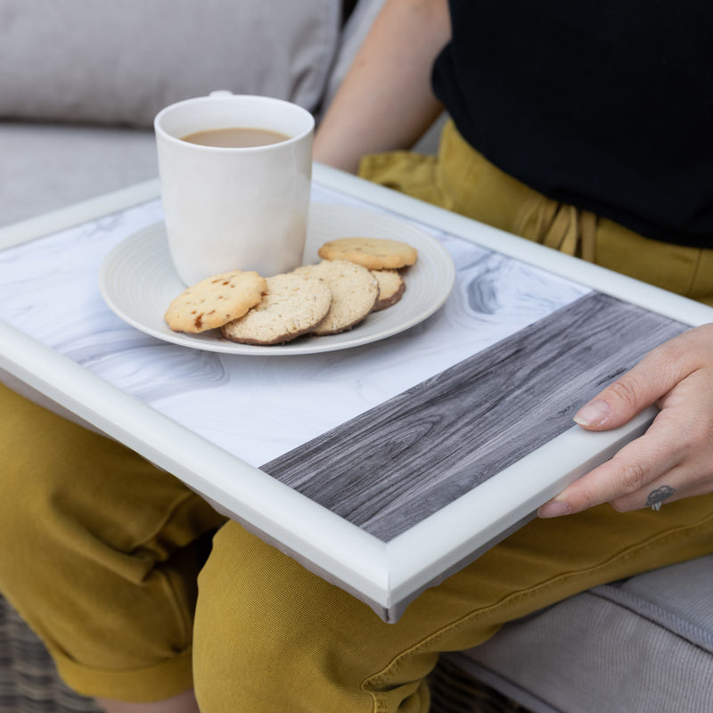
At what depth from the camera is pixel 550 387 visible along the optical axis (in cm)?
50

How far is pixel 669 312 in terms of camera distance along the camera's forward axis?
23.0 inches

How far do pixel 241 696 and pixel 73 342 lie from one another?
27 cm

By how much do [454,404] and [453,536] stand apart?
12 centimetres

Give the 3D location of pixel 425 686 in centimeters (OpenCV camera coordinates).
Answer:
(6, 27, 66)

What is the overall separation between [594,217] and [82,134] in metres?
0.91

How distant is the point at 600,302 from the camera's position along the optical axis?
0.60 metres

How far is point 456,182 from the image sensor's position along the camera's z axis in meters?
0.85

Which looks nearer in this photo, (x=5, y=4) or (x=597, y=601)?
(x=597, y=601)

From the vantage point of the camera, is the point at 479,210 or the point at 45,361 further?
the point at 479,210

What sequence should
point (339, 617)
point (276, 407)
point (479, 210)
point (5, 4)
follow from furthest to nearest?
point (5, 4) → point (479, 210) → point (339, 617) → point (276, 407)

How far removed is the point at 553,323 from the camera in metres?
0.57

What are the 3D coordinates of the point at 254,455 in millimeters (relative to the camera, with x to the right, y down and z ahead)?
(-54, 53, 431)

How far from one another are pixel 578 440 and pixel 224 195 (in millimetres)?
271

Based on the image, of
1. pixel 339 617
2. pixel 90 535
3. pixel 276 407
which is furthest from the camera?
pixel 90 535

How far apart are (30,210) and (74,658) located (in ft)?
2.09

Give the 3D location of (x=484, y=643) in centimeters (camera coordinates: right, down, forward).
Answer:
(11, 25, 70)

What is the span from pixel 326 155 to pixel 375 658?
1.92 ft

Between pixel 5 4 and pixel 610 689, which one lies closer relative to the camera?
pixel 610 689

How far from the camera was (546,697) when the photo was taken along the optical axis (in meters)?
0.67

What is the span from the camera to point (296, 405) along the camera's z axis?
18.8 inches

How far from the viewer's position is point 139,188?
75 centimetres

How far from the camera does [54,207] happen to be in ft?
3.71
